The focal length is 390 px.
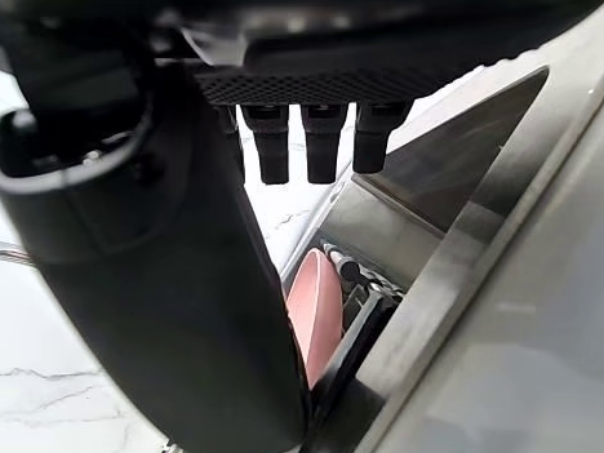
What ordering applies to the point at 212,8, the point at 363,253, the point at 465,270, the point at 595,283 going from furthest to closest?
the point at 363,253 → the point at 465,270 → the point at 595,283 → the point at 212,8

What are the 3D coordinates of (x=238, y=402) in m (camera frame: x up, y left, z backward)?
(-0.034, 0.013, -0.077)

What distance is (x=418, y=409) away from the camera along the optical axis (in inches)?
3.37

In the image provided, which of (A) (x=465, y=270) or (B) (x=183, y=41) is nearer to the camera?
(B) (x=183, y=41)

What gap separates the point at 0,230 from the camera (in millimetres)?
536

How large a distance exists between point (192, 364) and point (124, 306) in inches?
0.68

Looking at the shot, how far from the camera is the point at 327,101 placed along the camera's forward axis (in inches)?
3.24

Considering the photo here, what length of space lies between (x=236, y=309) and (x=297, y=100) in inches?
1.76

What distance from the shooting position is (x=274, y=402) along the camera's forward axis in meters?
0.081

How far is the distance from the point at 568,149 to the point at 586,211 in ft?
0.059

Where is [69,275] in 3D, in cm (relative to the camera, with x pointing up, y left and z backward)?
(-0.7, 3.3, -5.5)

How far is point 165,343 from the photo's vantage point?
6.4 cm

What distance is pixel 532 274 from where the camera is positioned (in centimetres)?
7.9

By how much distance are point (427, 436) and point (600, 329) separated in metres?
0.038

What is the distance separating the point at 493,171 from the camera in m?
0.105

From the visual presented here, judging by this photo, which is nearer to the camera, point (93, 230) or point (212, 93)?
point (93, 230)

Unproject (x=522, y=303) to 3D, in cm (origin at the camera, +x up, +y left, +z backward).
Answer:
(-1.5, -4.3, -7.7)

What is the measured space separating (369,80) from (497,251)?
0.047 meters

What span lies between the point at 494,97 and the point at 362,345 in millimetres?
103

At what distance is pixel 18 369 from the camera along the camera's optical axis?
54.7 centimetres

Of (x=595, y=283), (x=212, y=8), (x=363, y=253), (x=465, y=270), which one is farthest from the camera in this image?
(x=363, y=253)

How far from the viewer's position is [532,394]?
0.066 meters

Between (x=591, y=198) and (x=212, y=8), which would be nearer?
(x=212, y=8)
